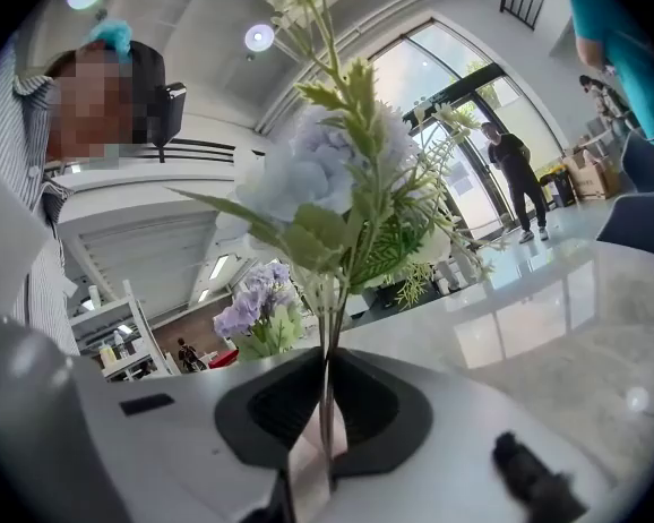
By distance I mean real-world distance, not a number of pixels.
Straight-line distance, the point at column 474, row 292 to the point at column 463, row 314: 0.11 m.
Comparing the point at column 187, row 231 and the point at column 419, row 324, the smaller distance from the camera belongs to the point at column 419, row 324.
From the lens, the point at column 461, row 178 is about 2.34 m away.
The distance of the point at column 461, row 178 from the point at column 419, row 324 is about 3.22 m.
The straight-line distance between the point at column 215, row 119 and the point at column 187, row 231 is 2.67 m.
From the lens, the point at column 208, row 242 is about 2.70 m away.
